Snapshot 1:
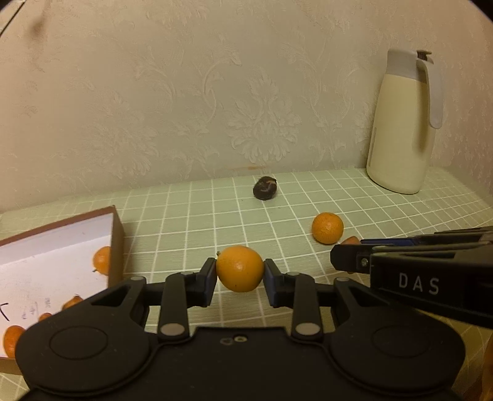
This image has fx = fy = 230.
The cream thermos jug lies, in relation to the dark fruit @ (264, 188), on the right side of it in the image.
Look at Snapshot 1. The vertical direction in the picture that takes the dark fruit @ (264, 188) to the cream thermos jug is up.
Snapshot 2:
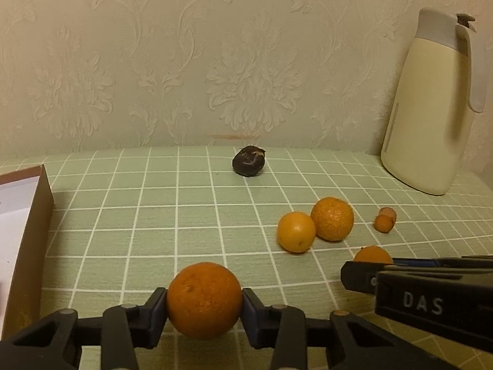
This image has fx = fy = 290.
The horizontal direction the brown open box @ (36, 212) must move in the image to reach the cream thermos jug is right.
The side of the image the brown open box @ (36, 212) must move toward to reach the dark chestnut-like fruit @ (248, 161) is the right.
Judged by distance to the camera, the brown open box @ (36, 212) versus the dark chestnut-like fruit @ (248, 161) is closer.
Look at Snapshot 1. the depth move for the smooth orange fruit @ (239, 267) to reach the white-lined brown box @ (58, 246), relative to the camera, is farther
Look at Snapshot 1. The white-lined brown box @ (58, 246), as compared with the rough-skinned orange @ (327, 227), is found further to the left in the image.
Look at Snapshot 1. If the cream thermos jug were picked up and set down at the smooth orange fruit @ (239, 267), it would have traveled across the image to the left.
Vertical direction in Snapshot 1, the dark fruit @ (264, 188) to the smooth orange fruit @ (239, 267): down.
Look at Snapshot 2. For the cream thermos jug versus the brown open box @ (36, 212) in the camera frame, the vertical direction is up.
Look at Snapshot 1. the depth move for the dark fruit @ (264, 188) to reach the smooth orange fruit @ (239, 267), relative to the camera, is closer
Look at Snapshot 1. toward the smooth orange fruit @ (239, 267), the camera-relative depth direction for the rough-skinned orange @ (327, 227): closer
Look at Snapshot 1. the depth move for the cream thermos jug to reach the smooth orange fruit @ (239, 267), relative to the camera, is closer
